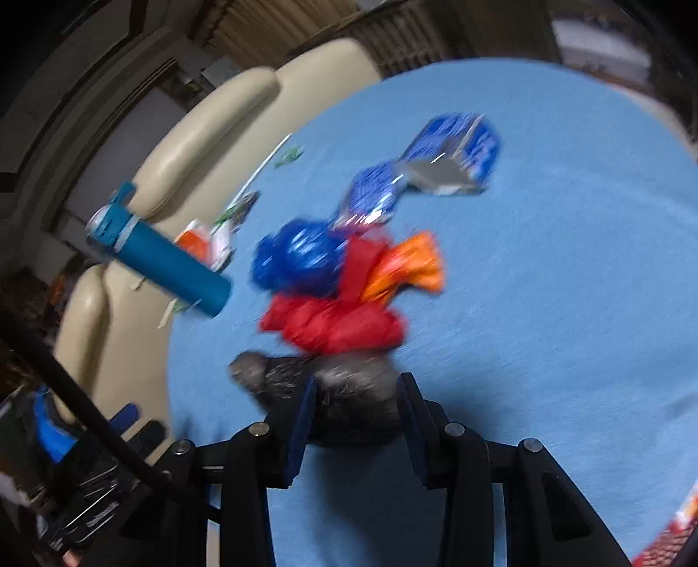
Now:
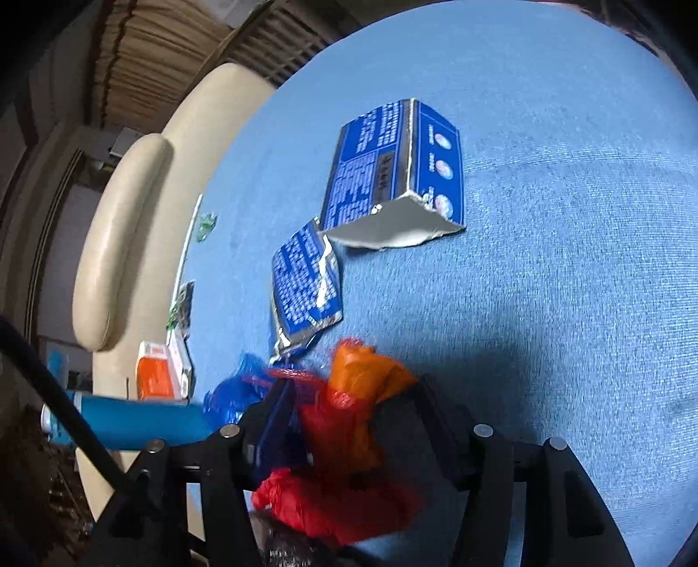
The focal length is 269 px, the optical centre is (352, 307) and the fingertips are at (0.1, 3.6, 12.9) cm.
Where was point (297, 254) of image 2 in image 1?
[374, 176]
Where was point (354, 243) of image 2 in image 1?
[415, 176]
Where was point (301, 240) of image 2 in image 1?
[380, 170]
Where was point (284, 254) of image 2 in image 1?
[365, 173]
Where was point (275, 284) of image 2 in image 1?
[350, 189]
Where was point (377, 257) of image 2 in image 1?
[422, 196]
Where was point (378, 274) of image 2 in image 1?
[419, 204]
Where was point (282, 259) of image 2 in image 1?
[362, 176]
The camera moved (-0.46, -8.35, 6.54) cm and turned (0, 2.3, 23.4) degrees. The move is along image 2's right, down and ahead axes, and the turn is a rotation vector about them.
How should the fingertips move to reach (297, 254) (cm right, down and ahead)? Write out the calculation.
Match in image 1: (374, 176)
Lens distortion: too large to triangulate
Depth: about 16.3 cm
Right of the camera: about -3.5 cm
Down from the camera: about -3.3 cm
From the fingertips = (right, down, depth) - fingertips = (-3.5, -3.3, 16.3) - (0.1, 3.6, 12.9) = (-3.6, -6.9, 3.4) cm
Would the fingertips close on that exact spot? no
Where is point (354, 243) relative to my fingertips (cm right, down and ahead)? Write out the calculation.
Match in image 1: (415, 176)
Lens distortion: too large to triangulate
Depth: about 13.7 cm
Right of the camera = (x - centre x) * depth / focal length = (354 - 352) * 13.7 / 269 = 0.1 cm
Down from the camera = (y - centre y) * depth / focal length = (243 - 307) * 13.7 / 269 = -3.3 cm
From the fingertips = (right, down, depth) - fingertips = (0.1, -3.3, 13.7) - (0.1, 3.6, 12.9) = (0.0, -6.9, 0.8) cm
Would the fingertips close on that exact spot? no
